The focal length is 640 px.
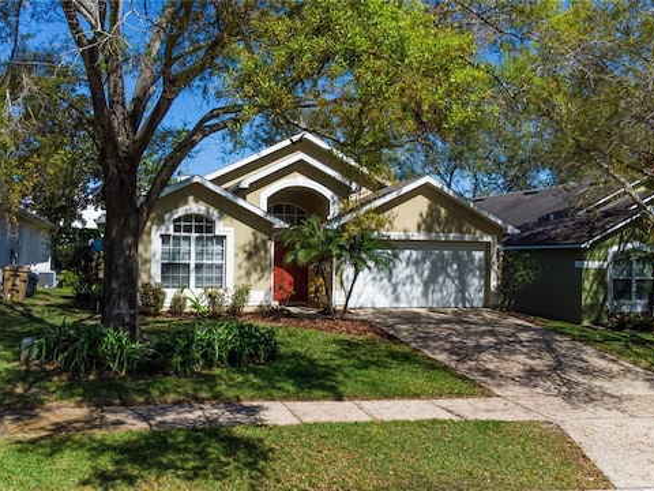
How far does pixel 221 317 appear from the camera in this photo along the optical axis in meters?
17.0

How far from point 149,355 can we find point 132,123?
4007 millimetres

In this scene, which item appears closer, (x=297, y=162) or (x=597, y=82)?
(x=597, y=82)

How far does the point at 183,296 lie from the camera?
17.4 metres

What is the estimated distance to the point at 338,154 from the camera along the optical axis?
12.8 m

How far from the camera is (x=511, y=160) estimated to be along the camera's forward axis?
41.5m

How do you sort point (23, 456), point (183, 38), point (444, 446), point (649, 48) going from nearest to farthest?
point (23, 456)
point (444, 446)
point (183, 38)
point (649, 48)

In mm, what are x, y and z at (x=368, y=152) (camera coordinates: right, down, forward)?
(682, -1542, 10659)

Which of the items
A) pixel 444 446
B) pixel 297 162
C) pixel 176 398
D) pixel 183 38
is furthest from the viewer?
pixel 297 162

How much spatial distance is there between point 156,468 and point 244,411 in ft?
7.88

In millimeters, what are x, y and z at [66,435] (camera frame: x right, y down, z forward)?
(-2927, 2132, 7104)

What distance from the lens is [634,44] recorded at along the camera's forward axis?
580 inches

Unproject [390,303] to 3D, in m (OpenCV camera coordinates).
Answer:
(1.96, 1.80, 20.03)

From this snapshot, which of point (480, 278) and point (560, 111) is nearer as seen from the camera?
point (560, 111)

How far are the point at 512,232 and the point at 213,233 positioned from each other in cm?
949

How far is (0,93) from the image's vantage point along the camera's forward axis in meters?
9.91

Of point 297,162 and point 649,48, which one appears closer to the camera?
point 649,48

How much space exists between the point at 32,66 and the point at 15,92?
0.61 metres

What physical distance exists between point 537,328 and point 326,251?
599 cm

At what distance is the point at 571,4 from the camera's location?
1583cm

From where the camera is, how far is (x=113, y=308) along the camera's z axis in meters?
10.9

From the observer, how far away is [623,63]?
14.8 metres

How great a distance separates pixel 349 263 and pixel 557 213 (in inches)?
361
